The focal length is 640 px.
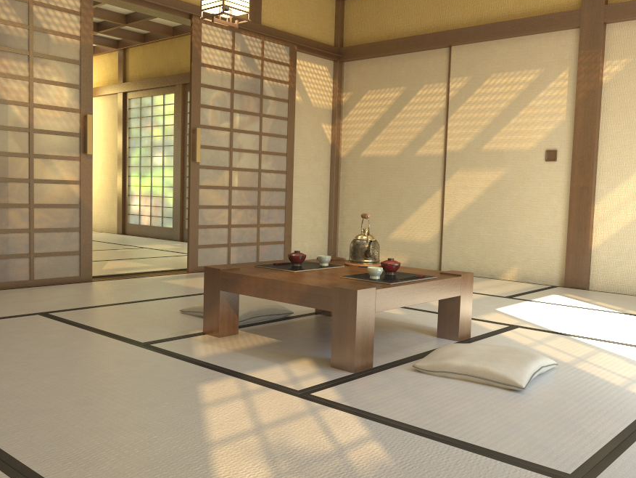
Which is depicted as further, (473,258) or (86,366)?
(473,258)

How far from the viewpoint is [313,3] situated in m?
6.91

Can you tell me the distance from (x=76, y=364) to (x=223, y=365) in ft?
2.00

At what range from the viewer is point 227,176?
605cm

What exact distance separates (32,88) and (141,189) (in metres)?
5.38

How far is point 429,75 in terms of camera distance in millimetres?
6524

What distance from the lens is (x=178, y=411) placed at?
215 centimetres

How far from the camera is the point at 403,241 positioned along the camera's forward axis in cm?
679

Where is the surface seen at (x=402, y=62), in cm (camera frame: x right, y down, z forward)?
(89, -184, 673)

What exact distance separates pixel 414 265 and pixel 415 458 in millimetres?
4964

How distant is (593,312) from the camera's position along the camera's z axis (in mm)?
4347

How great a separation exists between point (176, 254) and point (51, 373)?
483 centimetres

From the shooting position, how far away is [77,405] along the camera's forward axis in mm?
2178

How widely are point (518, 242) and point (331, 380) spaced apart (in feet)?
12.6

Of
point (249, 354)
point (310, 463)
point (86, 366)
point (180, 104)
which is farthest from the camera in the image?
point (180, 104)

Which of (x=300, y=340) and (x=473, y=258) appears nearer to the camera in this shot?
(x=300, y=340)

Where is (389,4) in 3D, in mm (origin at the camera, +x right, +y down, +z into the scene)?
(756, -2460, 6782)

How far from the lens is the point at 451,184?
20.9ft

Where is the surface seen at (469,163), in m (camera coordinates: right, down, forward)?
(1.47, -0.73, 6.23)

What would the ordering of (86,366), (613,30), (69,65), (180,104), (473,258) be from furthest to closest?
(180,104) > (473,258) > (613,30) > (69,65) > (86,366)

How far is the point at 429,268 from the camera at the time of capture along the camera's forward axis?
659 cm

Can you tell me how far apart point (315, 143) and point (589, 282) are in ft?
10.4

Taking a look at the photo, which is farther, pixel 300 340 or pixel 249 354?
pixel 300 340
